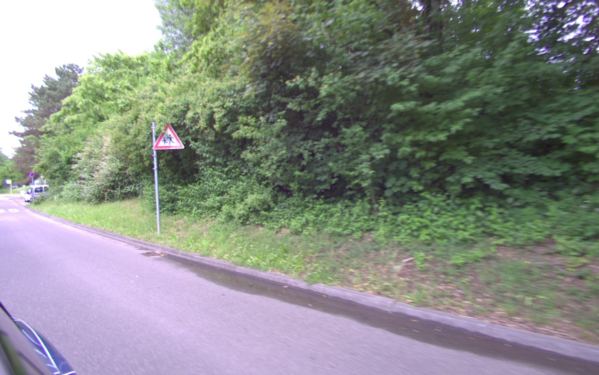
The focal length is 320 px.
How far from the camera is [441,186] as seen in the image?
18.4 feet

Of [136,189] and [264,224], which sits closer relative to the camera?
[264,224]

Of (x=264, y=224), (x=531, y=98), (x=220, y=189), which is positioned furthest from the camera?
(x=220, y=189)

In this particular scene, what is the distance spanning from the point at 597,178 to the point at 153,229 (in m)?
9.92

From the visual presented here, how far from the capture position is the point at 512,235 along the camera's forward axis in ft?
14.9

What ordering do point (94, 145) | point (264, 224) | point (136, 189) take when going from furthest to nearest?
1. point (94, 145)
2. point (136, 189)
3. point (264, 224)

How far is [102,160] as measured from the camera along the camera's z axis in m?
17.5

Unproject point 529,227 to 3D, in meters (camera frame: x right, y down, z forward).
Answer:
(3.18, 0.54, 4.47)

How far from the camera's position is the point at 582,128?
4.85 metres

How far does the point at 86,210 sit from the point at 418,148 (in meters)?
16.3

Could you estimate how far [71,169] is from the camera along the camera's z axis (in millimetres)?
20901

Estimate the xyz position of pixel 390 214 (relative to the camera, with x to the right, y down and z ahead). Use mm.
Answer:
(1672, 489, 5882)

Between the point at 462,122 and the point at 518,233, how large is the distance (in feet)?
5.58

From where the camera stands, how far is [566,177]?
5.46 m

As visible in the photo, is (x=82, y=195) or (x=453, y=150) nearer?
(x=453, y=150)

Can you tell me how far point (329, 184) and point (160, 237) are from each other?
471cm

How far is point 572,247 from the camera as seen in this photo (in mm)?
3976

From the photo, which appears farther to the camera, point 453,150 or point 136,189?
point 136,189

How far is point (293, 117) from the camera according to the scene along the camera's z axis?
23.6 ft

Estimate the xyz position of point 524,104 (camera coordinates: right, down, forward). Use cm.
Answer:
(395, -142, 567)

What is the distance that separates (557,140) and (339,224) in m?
3.81

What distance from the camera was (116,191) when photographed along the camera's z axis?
1647 centimetres

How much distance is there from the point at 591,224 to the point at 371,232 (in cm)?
295
